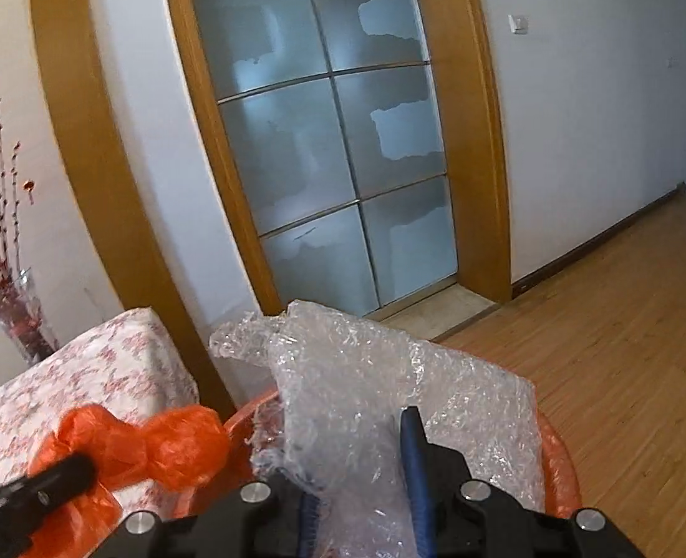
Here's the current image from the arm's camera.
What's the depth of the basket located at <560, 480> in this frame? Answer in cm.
Its depth is about 18.3 cm.
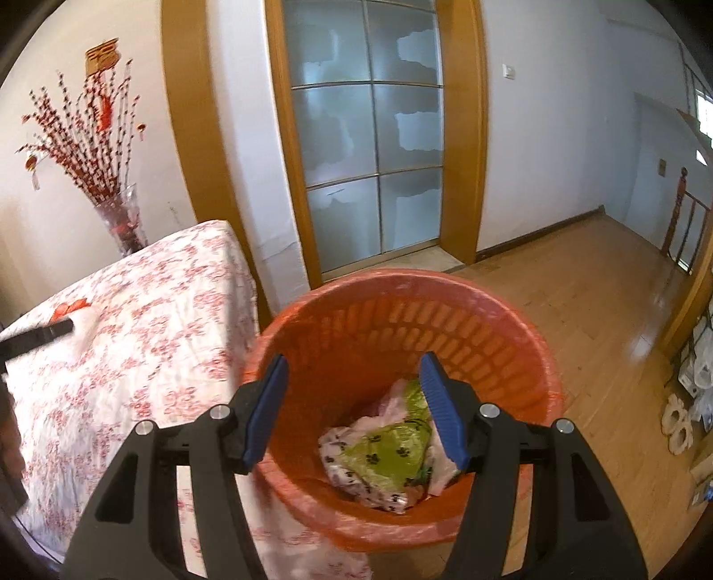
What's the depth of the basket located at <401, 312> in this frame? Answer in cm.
Its depth is about 34.5 cm.
